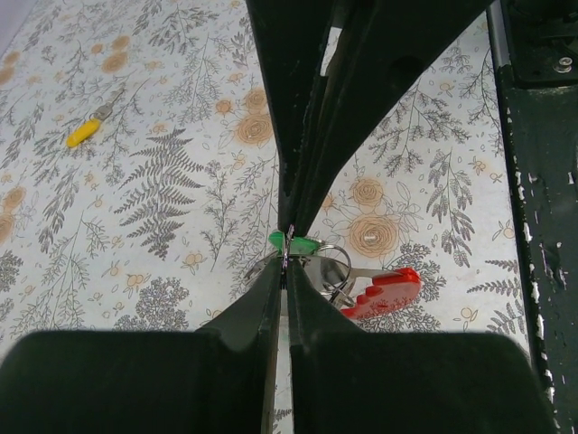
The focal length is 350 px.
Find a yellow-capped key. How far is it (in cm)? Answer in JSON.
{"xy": [88, 127], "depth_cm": 42.8}
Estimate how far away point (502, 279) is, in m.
0.26
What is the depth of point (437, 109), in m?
0.33
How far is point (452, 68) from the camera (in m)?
0.35
